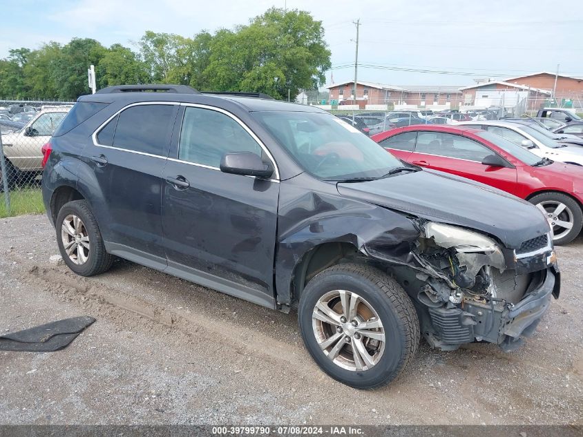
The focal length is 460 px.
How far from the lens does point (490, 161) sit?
6436mm

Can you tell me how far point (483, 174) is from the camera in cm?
663

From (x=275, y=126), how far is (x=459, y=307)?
6.17 ft

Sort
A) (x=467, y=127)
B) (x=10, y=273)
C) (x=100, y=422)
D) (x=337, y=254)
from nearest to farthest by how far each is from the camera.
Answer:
(x=100, y=422) < (x=337, y=254) < (x=10, y=273) < (x=467, y=127)

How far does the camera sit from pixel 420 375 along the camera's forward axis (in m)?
3.22

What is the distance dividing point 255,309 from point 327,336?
1.17 metres

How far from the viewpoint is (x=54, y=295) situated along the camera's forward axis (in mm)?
4420

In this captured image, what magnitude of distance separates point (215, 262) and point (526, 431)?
235 cm

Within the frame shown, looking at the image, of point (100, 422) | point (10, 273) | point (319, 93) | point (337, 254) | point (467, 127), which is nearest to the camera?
point (100, 422)

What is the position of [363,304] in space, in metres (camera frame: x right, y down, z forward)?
(0.47, 0.56, 2.98)

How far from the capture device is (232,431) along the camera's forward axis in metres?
2.64

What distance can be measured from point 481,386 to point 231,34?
53.4 metres

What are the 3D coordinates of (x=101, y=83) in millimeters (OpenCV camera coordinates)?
(-24016, -17147, 58168)

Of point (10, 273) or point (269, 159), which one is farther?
point (10, 273)

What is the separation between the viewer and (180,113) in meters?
3.91

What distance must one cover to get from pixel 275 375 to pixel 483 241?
164cm

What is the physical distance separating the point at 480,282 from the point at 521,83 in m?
83.2

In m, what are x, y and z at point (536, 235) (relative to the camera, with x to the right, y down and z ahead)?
(1.65, 0.12, 3.10)

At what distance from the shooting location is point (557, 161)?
728 centimetres

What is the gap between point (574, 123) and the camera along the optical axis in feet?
59.8

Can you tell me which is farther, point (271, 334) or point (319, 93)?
point (319, 93)

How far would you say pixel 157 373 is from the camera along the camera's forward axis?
10.4 ft
